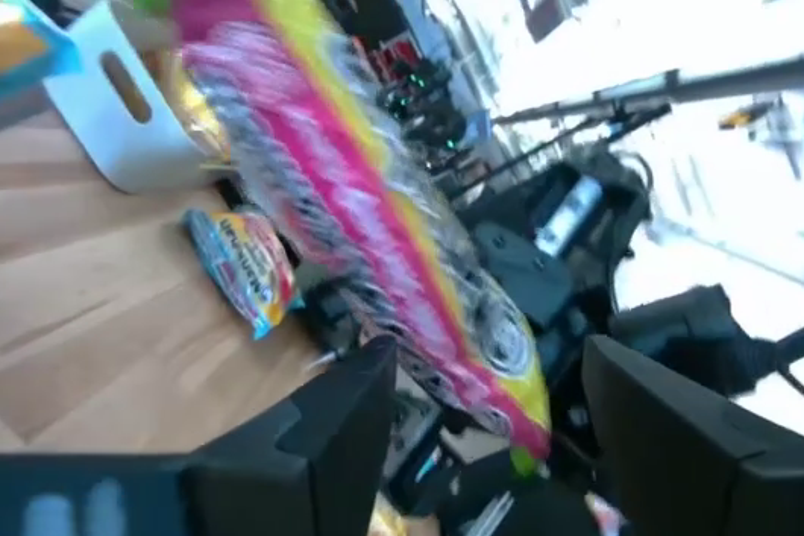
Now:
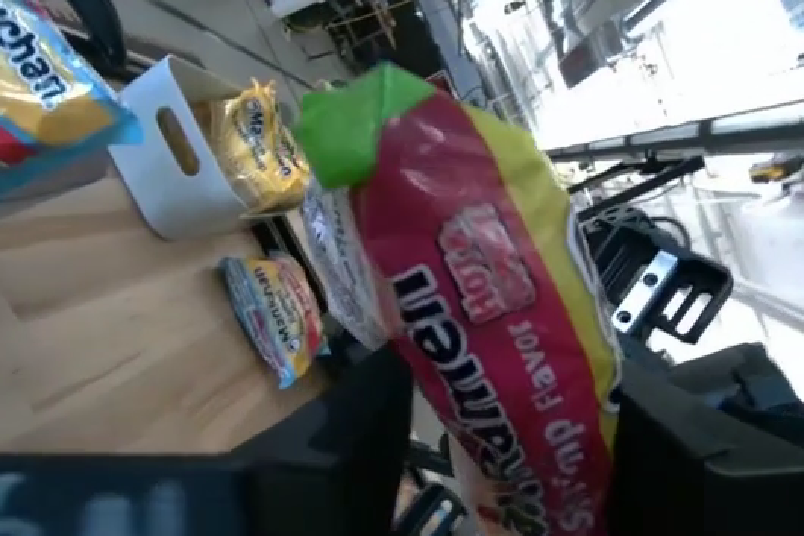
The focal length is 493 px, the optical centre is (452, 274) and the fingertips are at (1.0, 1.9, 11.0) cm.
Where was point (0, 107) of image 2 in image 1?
out of view
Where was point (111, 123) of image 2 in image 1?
[45, 51]
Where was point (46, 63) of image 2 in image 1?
out of view
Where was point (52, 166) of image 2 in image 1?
out of view
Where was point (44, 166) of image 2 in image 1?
out of view
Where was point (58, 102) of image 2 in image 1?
out of view
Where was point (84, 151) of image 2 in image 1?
[18, 85]
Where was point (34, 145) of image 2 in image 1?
out of view
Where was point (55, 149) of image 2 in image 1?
out of view
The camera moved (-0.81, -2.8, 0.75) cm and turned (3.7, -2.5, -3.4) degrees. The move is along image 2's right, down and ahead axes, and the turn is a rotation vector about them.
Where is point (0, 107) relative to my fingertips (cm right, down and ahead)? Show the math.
Same point in image 1: out of view, so can't triangulate
Depth by eye ≈ 22.6 cm
Right of the camera ≈ -21.0 cm
Down from the camera ≈ -7.8 cm
Offset = (right, down, depth) - fingertips = (-21.0, -7.8, 22.6) - (1.0, 1.9, 11.0) = (-22.0, -9.7, 11.6) cm
Is that point where the fingertips would close? no
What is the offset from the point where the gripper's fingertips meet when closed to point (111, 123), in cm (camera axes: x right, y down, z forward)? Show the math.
Same point in image 1: (45, 51)
Lens distortion: small
With the camera's turn undone = (45, 51) rotated by (-3.7, 2.5, 3.4) degrees = (102, 73)
Parallax in y = 73 - 123 = -50 px
Pixels from centre = 73 - 274 = -201 px
Depth = (focal length × move down - pixels from centre × move ahead) / parallax = (493 × (-2.8) - (-201) × 0.75) / (-50) = (-1380.4 - (-150.75)) / (-50) = -1229.65 / (-50) = 24.6 cm
Right of the camera ≈ -17.2 cm
Down from the camera ≈ -7.6 cm
Offset = (right, down, depth) - fingertips = (-17.2, -7.6, 24.6) - (1.0, 1.9, 11.0) = (-18.2, -9.5, 13.6) cm
Is that point where the fingertips would close? no
